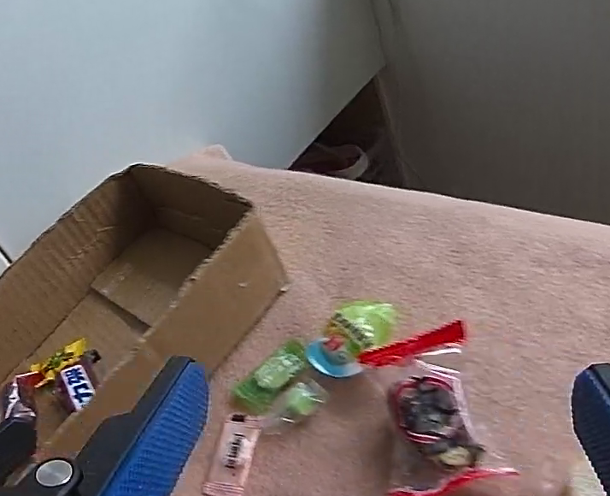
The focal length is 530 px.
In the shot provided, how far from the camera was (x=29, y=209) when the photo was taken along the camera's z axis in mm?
416

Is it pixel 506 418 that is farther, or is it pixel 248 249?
pixel 248 249

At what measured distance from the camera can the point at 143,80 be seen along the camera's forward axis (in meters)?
0.481

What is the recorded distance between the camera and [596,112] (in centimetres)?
63.5

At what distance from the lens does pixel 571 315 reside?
25.1 centimetres

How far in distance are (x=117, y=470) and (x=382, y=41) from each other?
80.2cm

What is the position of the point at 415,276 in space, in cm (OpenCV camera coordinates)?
(6.5, 1.7, 30.6)

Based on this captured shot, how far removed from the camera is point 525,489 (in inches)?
7.83

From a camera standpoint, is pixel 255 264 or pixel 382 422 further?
pixel 255 264

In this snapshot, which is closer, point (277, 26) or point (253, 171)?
point (253, 171)

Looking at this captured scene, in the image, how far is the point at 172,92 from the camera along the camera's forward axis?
20.19 inches

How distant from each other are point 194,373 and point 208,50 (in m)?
0.492

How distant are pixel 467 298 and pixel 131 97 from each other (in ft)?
1.197

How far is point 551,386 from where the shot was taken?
0.751ft

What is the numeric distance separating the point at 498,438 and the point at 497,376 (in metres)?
0.034

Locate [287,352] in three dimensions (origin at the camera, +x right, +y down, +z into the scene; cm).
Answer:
(-1.1, 6.0, 29.8)

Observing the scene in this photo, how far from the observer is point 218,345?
300 millimetres

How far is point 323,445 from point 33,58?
37.4 cm

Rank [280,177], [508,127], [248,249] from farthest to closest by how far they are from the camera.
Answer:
[508,127] > [280,177] > [248,249]

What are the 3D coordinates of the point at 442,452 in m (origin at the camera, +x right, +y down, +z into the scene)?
(0.056, 0.088, 0.208)

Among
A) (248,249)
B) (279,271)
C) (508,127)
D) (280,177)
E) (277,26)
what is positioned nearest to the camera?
(248,249)

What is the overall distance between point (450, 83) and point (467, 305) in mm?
572

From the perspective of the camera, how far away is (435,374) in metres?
0.228
